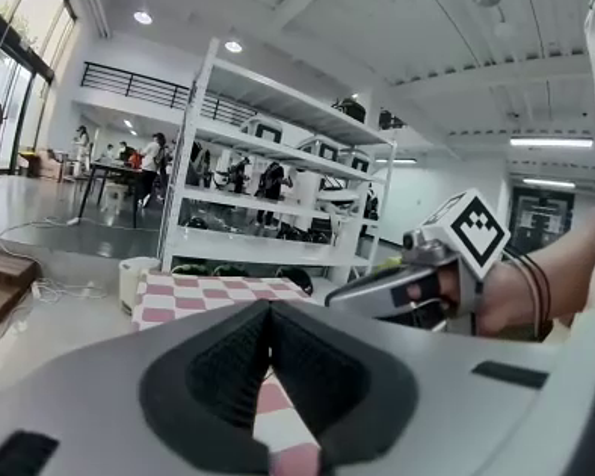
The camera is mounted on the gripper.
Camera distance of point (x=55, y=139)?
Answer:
About 358.0 centimetres.
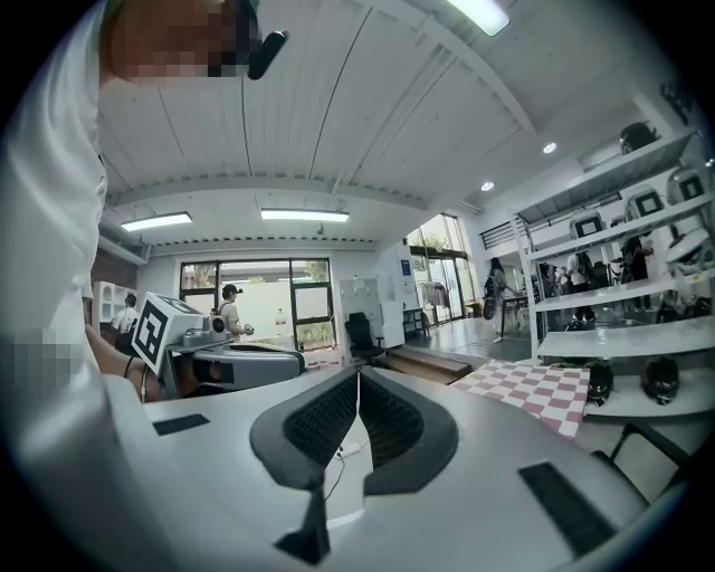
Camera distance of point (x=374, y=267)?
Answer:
About 434.2 centimetres.
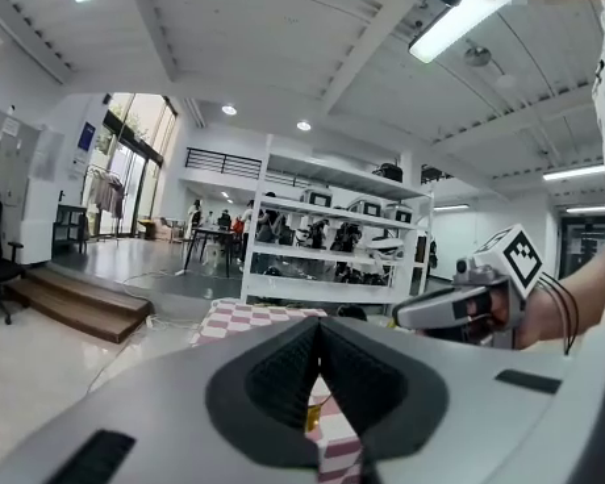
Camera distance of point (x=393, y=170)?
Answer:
About 202.8 centimetres.
